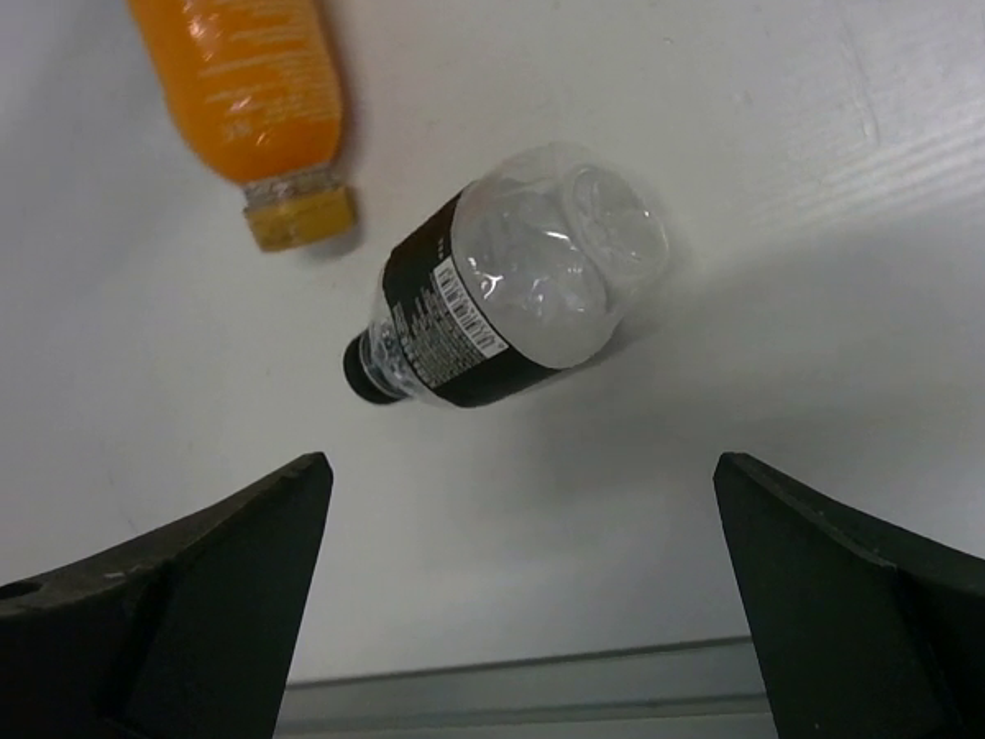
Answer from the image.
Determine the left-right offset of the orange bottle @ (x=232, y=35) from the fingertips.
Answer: left by 0.095 m
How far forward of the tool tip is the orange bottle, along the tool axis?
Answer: roughly 0.141 m
